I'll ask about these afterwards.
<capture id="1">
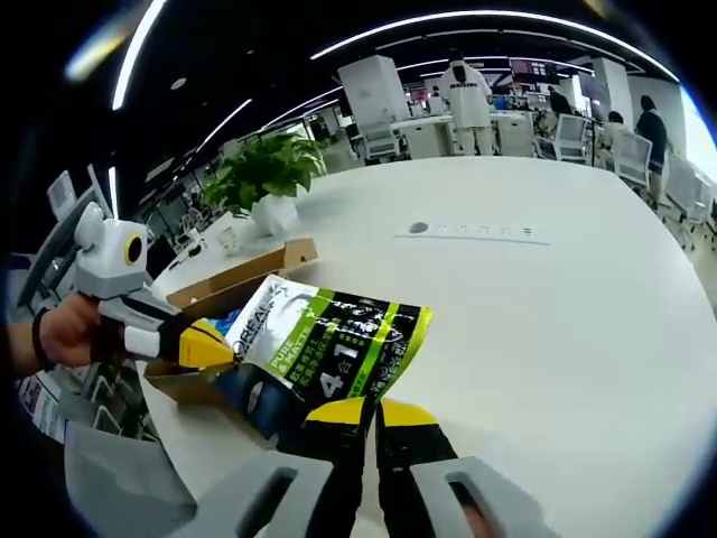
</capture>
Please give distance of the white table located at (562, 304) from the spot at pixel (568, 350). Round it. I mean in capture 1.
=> 3 inches
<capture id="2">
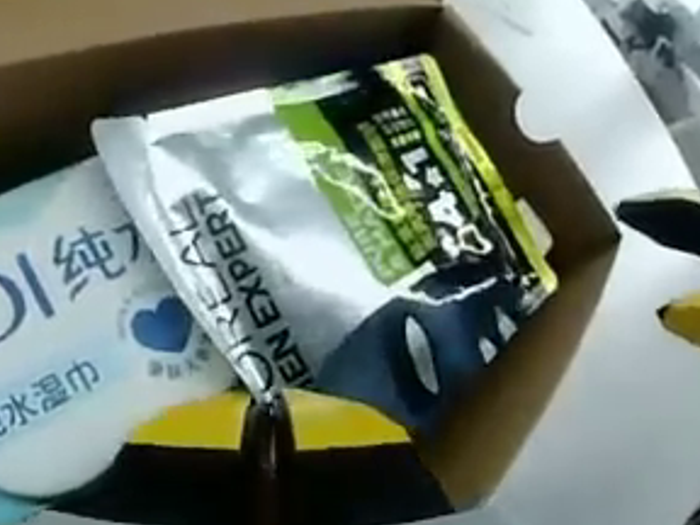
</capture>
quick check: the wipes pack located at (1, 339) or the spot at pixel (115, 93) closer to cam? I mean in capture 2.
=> the wipes pack located at (1, 339)
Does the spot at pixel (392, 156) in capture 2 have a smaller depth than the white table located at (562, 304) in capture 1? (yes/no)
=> yes
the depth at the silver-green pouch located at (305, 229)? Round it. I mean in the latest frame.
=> 6 inches
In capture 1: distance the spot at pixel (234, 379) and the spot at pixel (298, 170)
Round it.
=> 24 inches
